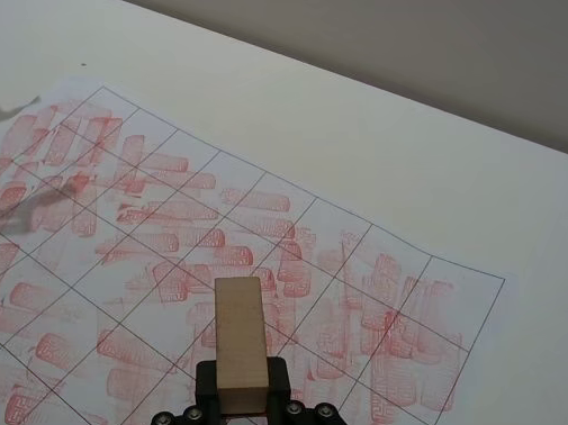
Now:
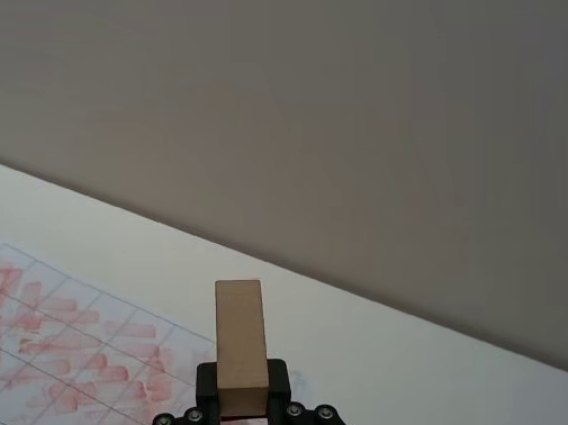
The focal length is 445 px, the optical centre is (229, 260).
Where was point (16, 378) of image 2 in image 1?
[113, 252]
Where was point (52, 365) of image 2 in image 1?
[156, 240]
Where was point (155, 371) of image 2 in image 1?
[289, 257]
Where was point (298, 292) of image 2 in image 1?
[502, 161]
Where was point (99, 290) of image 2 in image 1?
[217, 147]
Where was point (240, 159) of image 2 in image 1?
out of view
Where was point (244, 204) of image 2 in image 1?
[429, 23]
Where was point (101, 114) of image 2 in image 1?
out of view
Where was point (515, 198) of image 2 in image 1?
out of view
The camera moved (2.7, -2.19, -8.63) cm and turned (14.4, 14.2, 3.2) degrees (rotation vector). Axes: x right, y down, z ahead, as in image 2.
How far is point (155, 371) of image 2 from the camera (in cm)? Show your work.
In image 1: (289, 257)
Lens distortion: small
Without the rotation = (289, 257) rotated by (-14.4, -14.2, -3.2) degrees = (181, 371)
Shift in x = 181 - 155 = 26 px
Pixels from centre = 181 - 229 = -48 px
Depth = (focal length * move right - pixels from centre * move ahead) / shift = (445 * 2.7 - (-48) * (-8.63)) / 26 = (1201.5 - 414.24) / 26 = 787.26 / 26 = 30.3 cm
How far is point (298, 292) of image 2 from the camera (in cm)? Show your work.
In image 1: (502, 161)
Lens distortion: small
Without the rotation = (502, 161) rotated by (-14.4, -14.2, -3.2) degrees = (361, 269)
Shift in x = 361 - 298 = 63 px
Pixels from centre = 361 - 229 = 132 px
Depth = (focal length * move right - pixels from centre * move ahead) / shift = (445 * 2.7 - 132 * (-8.63)) / 63 = (1201.5 - (-1139.16)) / 63 = 2340.66 / 63 = 37.2 cm
